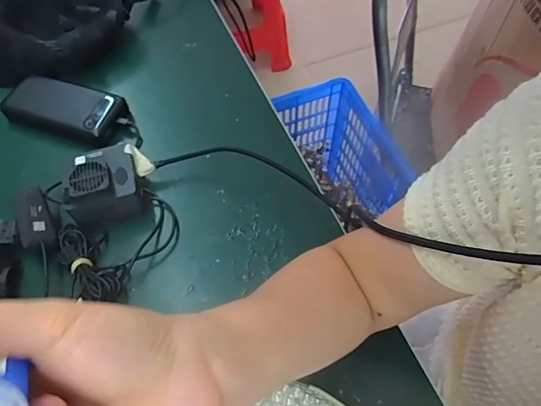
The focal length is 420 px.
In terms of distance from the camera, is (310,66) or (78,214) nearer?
(78,214)

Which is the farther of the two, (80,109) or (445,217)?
(80,109)

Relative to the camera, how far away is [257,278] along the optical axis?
433 millimetres

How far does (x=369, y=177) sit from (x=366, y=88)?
0.630 meters

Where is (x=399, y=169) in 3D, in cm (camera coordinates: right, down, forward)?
(28.8, -7.4, 94.2)

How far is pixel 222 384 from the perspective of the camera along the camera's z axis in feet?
0.596

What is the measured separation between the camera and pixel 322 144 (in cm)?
117.8

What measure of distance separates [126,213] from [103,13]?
378 millimetres

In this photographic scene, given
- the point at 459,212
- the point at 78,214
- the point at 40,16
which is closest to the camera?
the point at 459,212

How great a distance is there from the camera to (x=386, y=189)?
1.025 metres

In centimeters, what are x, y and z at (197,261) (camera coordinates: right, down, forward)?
(-7.9, 6.3, 44.4)

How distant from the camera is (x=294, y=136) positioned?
1.156 m

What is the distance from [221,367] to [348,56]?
5.020 feet

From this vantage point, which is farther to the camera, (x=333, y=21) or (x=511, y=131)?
(x=333, y=21)

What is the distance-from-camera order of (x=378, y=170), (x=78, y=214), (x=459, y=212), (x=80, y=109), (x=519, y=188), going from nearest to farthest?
(x=519, y=188), (x=459, y=212), (x=78, y=214), (x=80, y=109), (x=378, y=170)

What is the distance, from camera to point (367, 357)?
38.9 centimetres

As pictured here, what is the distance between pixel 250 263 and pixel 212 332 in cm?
24.8

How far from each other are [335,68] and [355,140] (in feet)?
1.984

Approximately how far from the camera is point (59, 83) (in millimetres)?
547

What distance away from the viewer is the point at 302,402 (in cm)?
35.4

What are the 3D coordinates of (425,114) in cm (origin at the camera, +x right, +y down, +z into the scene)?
(48.0, -27.2, 131.0)

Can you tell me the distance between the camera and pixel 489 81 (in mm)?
815

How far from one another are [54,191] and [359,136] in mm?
781
